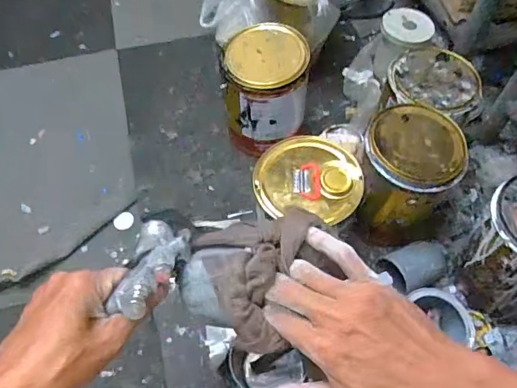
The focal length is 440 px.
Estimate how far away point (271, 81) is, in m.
0.805
